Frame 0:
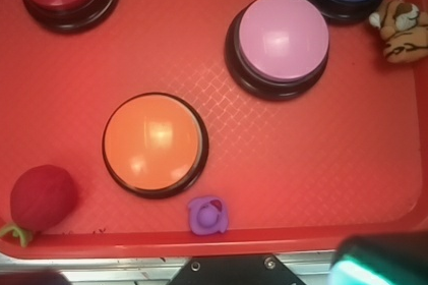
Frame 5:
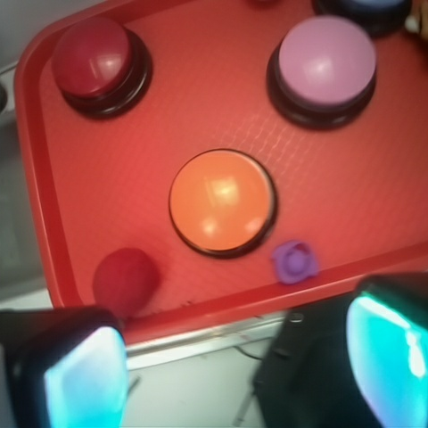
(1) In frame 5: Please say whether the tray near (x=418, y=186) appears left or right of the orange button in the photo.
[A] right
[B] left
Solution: A
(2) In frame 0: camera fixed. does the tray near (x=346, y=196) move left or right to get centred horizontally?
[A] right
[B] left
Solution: B
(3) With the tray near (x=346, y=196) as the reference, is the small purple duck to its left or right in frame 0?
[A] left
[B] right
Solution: A
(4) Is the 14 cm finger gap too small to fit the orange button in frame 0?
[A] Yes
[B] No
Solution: B
